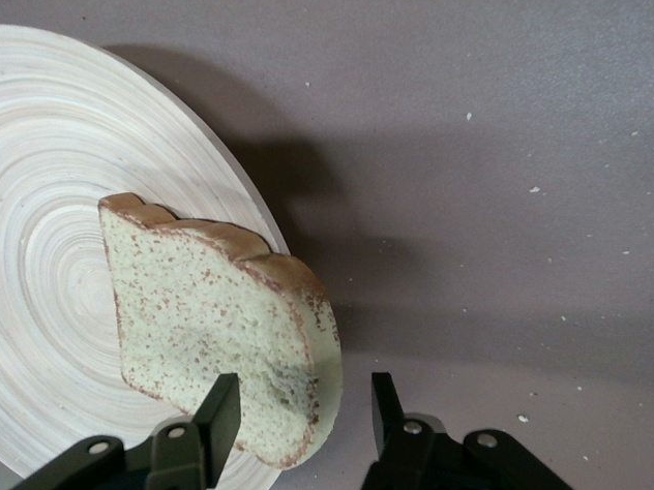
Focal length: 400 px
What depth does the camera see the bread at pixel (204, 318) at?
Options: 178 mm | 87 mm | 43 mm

178 mm

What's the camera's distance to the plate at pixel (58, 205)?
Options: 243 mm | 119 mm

243 mm

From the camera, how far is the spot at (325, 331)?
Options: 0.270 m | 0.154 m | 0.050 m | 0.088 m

0.154 m

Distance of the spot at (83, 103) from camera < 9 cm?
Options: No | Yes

No

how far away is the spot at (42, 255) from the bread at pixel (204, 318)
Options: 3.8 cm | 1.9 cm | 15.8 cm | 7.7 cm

15.8 cm

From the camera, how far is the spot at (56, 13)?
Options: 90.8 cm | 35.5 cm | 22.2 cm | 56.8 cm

22.2 cm

